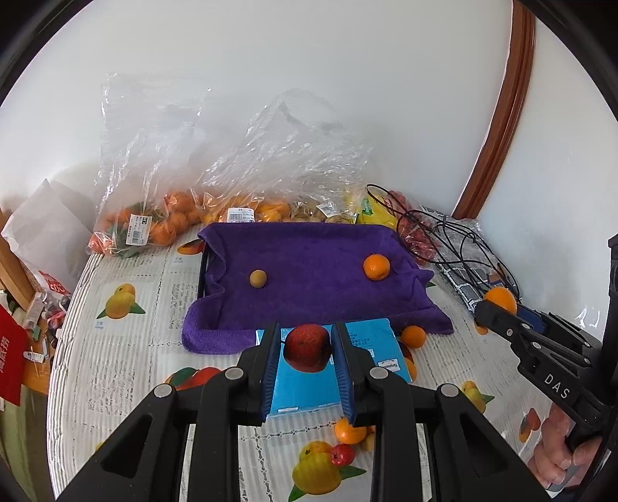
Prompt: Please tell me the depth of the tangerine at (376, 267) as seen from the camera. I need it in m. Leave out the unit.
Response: 0.362

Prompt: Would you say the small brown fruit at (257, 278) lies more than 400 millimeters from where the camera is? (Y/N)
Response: N

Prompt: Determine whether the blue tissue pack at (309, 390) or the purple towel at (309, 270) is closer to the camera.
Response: blue tissue pack

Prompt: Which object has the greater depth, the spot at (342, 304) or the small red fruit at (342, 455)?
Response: spot at (342, 304)

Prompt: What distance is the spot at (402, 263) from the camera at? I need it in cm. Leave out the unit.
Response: 38.8

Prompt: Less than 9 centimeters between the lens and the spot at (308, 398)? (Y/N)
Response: N

